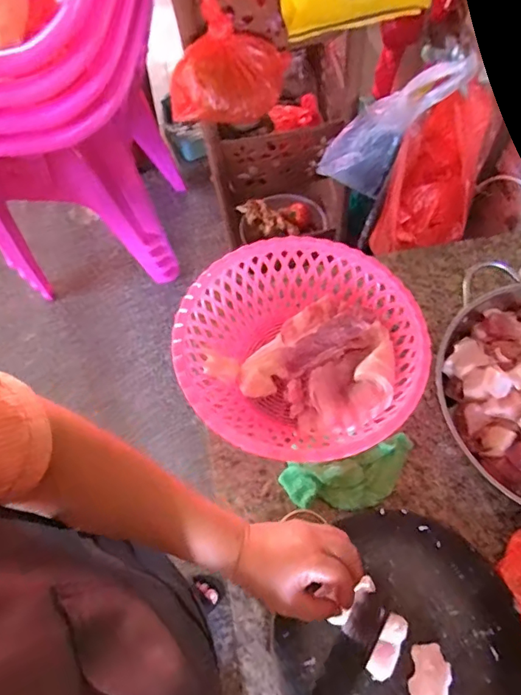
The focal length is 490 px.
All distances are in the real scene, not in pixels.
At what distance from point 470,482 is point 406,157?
0.541m

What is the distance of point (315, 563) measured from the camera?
1.498ft

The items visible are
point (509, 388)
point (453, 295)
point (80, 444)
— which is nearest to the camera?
point (80, 444)

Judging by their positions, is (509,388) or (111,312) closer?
(509,388)

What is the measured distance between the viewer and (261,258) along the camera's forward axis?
2.209 ft

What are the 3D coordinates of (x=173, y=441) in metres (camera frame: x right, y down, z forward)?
(-0.248, 0.268, 1.392)

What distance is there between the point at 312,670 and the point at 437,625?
0.452 feet

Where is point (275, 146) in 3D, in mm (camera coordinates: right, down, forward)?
(29, -392, 954)

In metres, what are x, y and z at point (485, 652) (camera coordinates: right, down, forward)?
(0.230, 0.311, 0.499)

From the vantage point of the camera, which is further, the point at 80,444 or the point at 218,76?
the point at 218,76

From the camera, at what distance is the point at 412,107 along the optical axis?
0.777m

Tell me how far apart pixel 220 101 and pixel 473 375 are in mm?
516

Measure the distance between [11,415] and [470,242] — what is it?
0.724 meters

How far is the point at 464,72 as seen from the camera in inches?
28.01

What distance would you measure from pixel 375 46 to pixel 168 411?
1112 mm

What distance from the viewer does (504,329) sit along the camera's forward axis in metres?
0.648

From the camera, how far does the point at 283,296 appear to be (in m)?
0.714

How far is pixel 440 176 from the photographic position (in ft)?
2.797

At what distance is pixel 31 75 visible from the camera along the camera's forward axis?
91.3cm

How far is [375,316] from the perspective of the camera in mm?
655

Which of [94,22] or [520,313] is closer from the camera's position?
[520,313]

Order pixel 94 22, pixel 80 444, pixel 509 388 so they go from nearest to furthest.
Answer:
pixel 80 444 < pixel 509 388 < pixel 94 22

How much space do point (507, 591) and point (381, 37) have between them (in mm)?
1245
